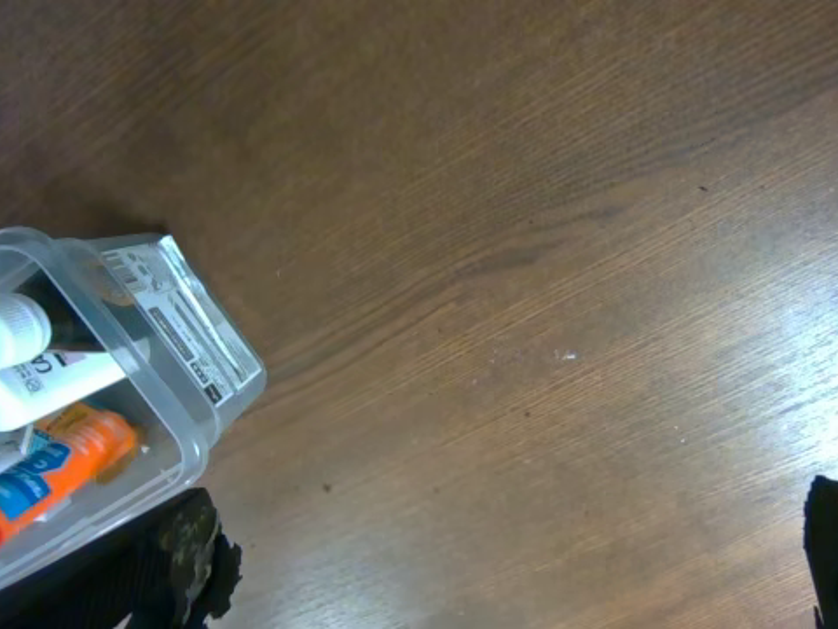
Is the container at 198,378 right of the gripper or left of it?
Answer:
Left for the container at 198,378.
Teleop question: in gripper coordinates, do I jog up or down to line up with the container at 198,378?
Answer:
It's down.
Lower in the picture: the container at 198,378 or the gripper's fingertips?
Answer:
The gripper's fingertips are lower in the picture.
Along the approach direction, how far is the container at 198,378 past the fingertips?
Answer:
Looks like 16.5 cm.
